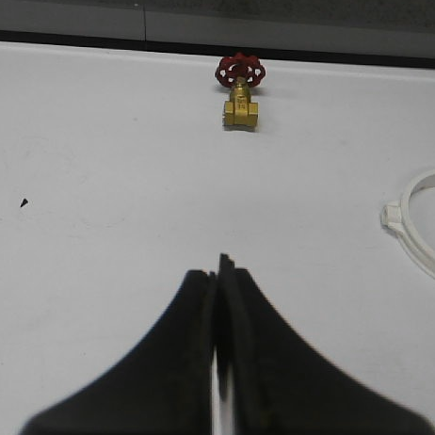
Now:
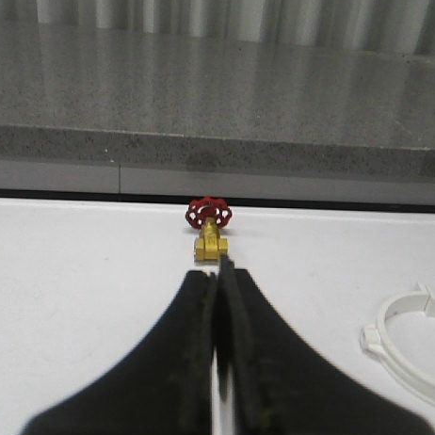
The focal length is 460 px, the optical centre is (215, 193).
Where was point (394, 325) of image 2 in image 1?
[418, 201]
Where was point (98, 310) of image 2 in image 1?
[128, 174]
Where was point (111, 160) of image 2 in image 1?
[135, 3]
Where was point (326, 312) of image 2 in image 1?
[351, 184]
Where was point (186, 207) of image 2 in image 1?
[217, 62]
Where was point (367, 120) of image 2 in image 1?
out of view
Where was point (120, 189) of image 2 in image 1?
[146, 36]
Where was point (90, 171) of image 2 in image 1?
[113, 15]
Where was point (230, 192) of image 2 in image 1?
[266, 42]
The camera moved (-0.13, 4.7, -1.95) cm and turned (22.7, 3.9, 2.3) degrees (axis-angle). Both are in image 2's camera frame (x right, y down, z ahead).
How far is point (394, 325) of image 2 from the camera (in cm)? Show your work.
Match in image 1: (418, 201)
Lens distortion: small
Corrected for the turn = (418, 201) rotated by (-22.7, -3.9, -2.3) degrees = (401, 383)
Shift in y = 383 − 325 = 58 px
Pixels from centre = 383 − 193 = 190 px
Depth = (focal length × move down − pixels from centre × move ahead) / shift = (460 × 4.7 − 190 × (-1.95)) / 58 = (2162 − (-370.5)) / 58 = 2532.5 / 58 = 43.7 cm
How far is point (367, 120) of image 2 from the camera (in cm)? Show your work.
Match in image 1: out of view, so can't triangulate
Estimated depth ≈ 62.5 cm
